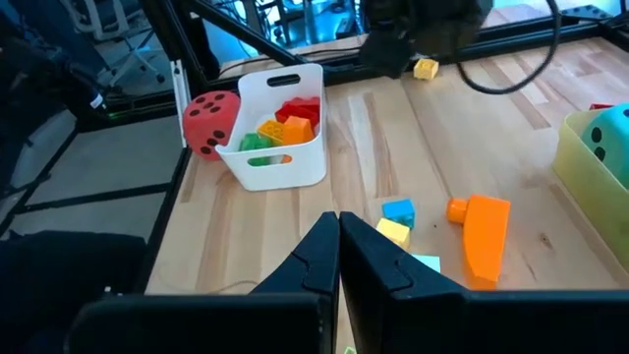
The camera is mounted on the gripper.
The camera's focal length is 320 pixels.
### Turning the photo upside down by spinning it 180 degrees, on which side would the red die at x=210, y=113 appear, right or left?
right

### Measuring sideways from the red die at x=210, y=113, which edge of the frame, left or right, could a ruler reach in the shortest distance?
left

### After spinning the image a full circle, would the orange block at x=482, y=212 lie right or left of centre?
right

